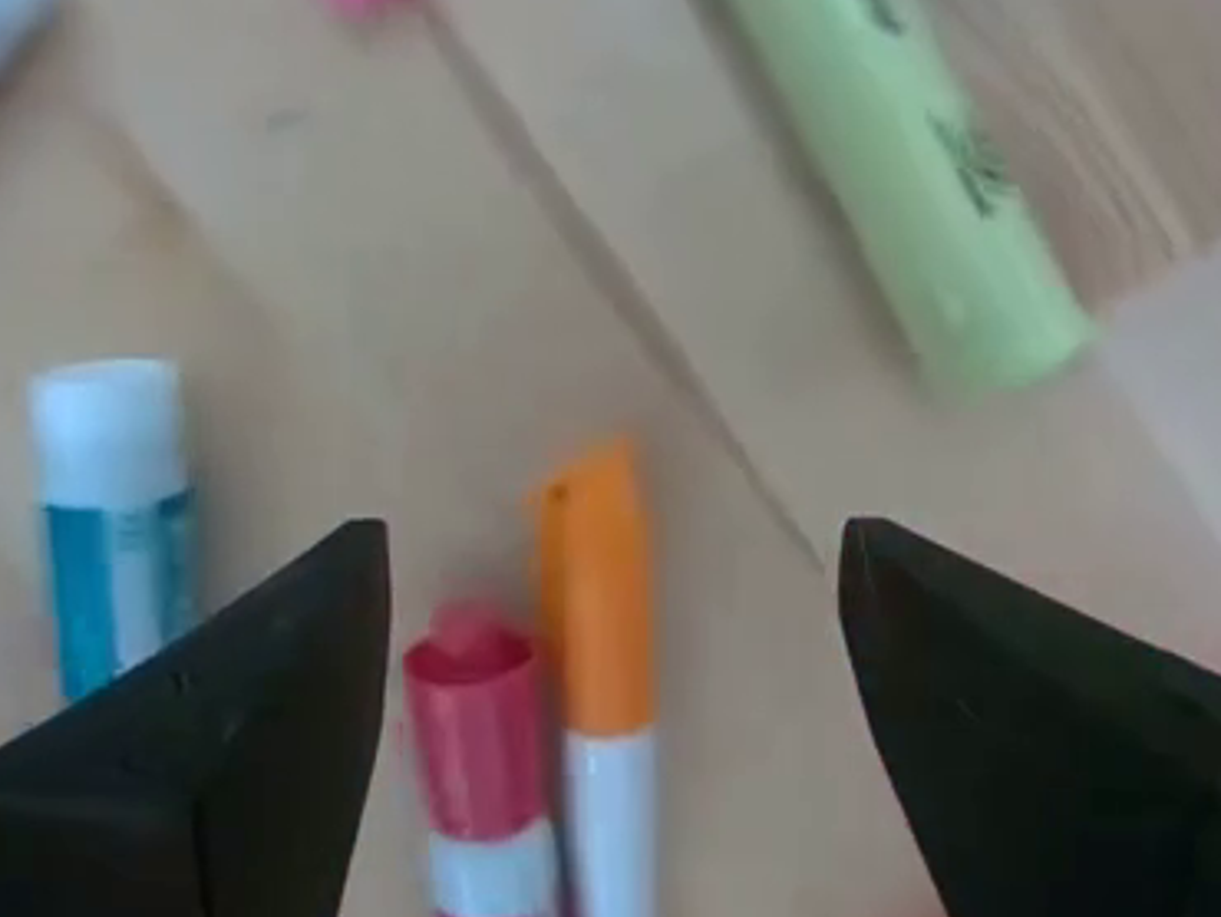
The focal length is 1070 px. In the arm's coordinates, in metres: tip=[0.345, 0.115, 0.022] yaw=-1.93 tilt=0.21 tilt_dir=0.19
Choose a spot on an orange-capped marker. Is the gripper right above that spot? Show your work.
Orange-capped marker: pixel (592, 519)
Spot straight below the gripper: (620, 480)
Error right in the picture ≈ -0.003 m
Error up in the picture ≈ -0.006 m
Picture right, in the arm's axes = (cos(yaw), sin(yaw)) = (cos(-1.93), sin(-1.93)) = (-0.352, -0.936)
Picture up, in the arm's axes = (-sin(yaw), cos(yaw)) = (0.936, -0.352)
Move = error right * picture right + error up * picture up = -0.003 * (-0.352, -0.936) + (-0.006) * (0.936, -0.352) = (-0.005, 0.005) m
New position = tip + move = (0.345, 0.115) + (-0.005, 0.005) = (0.340, 0.120) m
Distance to move = sqrt((-0.005)^2 + 0.005^2) = 0.007 m
Lined up (within 0.02 m)? 0.007 < 0.02, so yes
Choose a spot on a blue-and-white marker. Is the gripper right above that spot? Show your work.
Blue-and-white marker: pixel (107, 417)
Spot straight below the gripper: (620, 480)
Error right in the picture ≈ -0.063 m
Error up in the picture ≈ 0.008 m
Picture right, in the arm's axes = (cos(yaw), sin(yaw)) = (cos(-1.93), sin(-1.93)) = (-0.352, -0.936)
Picture up, in the arm's axes = (-sin(yaw), cos(yaw)) = (0.936, -0.352)
Move = error right * picture right + error up * picture up = -0.063 * (-0.352, -0.936) + 0.008 * (0.936, -0.352) = (0.030, 0.056) m
New position = tip + move = (0.345, 0.115) + (0.030, 0.056) = (0.375, 0.171) m
Distance to move = sqrt(0.030^2 + 0.056^2) = 0.064 m
Lined up (within 0.02 m)? 0.064 >= 0.02, so no
